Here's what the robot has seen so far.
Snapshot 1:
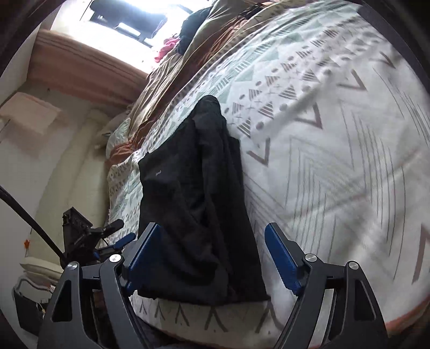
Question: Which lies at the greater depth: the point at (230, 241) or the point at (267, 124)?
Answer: point at (267, 124)

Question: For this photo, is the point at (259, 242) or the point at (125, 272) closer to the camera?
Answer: point at (125, 272)

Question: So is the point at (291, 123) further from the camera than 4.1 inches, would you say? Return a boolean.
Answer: True

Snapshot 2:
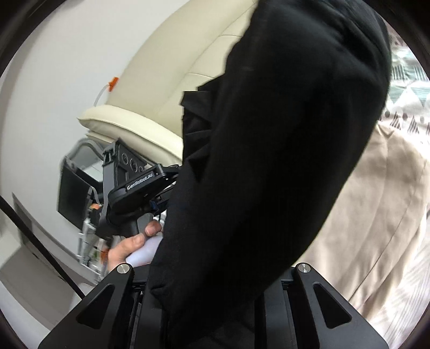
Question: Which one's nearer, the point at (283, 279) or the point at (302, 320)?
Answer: point at (302, 320)

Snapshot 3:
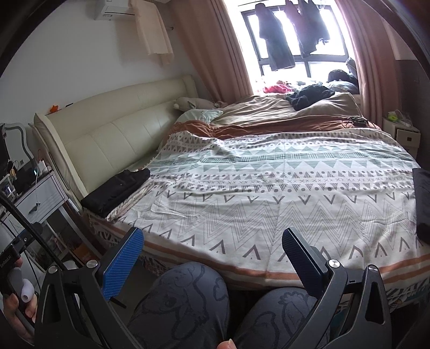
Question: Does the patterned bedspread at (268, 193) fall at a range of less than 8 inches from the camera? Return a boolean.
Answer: False

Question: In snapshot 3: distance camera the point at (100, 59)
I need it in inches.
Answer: 35.9

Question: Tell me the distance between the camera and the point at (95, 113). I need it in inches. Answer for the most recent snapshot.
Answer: 35.9

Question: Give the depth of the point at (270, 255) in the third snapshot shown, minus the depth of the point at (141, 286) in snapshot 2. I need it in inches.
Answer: 10.1

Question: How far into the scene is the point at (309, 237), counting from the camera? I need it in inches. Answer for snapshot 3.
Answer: 12.6

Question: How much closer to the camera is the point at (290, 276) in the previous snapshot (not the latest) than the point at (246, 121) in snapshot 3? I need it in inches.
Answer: 44.7

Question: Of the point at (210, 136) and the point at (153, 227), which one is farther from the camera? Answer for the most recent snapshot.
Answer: point at (210, 136)

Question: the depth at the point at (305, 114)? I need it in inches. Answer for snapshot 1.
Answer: 7.4

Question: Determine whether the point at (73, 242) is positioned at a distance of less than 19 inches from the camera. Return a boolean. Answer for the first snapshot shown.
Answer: True

